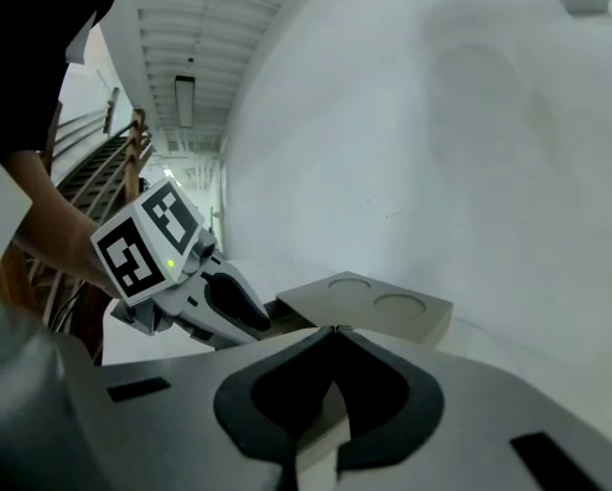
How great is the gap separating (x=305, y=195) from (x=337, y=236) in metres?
0.25

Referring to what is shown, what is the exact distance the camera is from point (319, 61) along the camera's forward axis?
54.2 centimetres

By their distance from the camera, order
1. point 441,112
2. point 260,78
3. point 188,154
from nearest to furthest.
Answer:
point 441,112
point 260,78
point 188,154

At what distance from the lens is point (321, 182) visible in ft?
2.00

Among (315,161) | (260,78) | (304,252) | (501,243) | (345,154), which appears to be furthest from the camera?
(260,78)

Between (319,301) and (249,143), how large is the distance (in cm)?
158.2

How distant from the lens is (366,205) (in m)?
0.44

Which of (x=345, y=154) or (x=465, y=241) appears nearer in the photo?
(x=465, y=241)

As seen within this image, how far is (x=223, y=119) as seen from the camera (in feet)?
10.98

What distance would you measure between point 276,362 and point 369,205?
42.4cm

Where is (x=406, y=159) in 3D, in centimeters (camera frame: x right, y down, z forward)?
(20.6, -17.8, 32.3)

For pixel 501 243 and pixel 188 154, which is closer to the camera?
pixel 501 243

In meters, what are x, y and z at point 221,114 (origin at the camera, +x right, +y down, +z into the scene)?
(-1.853, -2.625, 3.240)

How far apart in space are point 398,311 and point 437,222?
18.2 cm

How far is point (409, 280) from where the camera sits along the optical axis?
356 mm

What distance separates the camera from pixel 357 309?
0.889 ft

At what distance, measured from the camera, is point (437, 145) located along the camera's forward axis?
0.857ft

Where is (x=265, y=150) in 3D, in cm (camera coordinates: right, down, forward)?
(-26.9, -59.2, 109.8)

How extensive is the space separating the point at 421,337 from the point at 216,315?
21.8cm

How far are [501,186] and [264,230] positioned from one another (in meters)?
1.18

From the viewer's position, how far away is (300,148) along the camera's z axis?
0.72m

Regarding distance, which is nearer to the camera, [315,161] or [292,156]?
[315,161]

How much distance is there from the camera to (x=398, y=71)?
288mm
